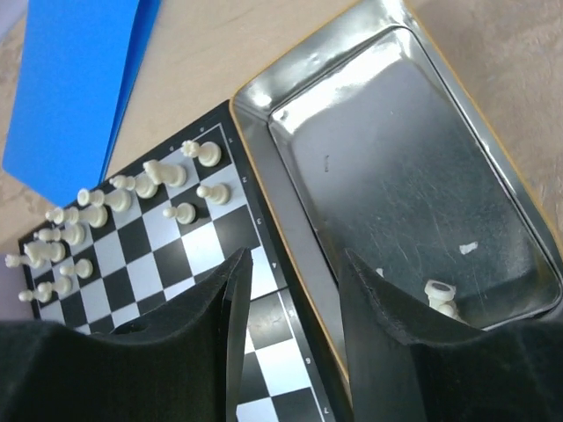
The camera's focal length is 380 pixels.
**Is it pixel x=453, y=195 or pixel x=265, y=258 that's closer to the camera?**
pixel x=453, y=195

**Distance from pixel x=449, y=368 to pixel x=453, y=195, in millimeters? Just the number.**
195

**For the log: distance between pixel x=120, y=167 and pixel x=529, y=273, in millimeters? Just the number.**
327

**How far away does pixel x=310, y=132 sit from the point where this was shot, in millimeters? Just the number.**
263

